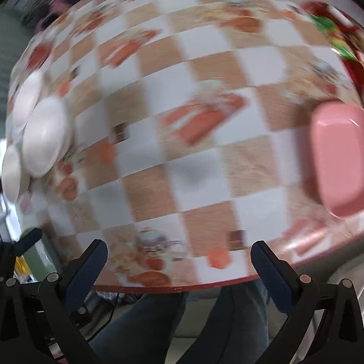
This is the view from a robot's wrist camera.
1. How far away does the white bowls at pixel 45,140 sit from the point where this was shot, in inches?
9.3 inches from the camera.
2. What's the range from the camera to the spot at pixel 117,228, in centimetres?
Maybe 23.8 centimetres.
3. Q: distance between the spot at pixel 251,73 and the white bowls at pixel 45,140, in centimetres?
It comes to 35.0 centimetres.
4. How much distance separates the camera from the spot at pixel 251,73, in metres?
Somewhere near 0.183 metres.
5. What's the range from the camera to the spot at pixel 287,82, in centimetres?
Estimated at 17.3 centimetres.
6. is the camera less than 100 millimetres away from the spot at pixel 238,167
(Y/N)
N
